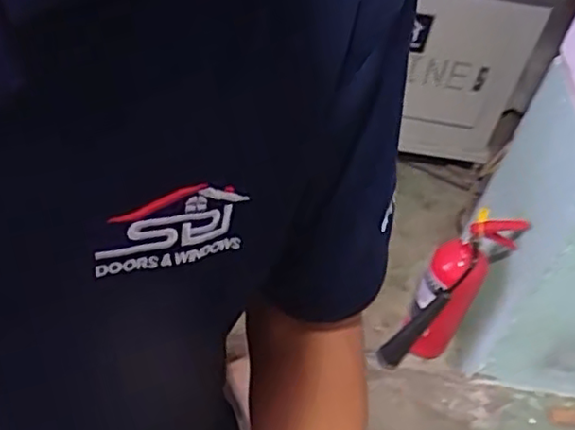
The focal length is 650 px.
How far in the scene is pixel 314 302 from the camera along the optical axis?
15.07 inches

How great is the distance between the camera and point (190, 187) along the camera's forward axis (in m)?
0.257

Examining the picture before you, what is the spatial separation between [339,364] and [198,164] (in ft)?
0.708

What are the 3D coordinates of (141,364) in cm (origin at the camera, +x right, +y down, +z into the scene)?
(-7.0, 7.2, 31.2)

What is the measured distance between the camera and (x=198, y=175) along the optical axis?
0.257 metres

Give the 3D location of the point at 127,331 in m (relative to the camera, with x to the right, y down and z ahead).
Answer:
(-0.071, 0.052, 0.290)

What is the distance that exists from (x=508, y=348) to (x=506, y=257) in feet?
0.749

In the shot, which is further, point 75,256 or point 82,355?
point 82,355

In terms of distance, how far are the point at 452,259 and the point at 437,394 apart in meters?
0.366

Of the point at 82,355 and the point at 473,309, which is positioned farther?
the point at 473,309

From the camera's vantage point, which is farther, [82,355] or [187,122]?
[82,355]

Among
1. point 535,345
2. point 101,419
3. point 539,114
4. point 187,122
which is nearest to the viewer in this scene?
point 187,122

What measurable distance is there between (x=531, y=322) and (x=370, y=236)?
4.226 ft

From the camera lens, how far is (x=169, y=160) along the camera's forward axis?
0.248m

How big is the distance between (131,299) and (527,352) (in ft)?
4.726

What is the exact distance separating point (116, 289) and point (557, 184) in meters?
1.145

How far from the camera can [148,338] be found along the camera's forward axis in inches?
11.99

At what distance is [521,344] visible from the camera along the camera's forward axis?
1.542 m

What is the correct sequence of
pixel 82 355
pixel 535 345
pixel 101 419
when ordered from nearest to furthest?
pixel 82 355 < pixel 101 419 < pixel 535 345

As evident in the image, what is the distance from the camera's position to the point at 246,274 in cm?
31.7

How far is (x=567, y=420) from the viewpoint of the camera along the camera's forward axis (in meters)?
1.597

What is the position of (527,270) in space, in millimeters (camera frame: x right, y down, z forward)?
(508, 118, 1382)

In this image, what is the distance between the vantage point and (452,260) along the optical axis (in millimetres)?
1501
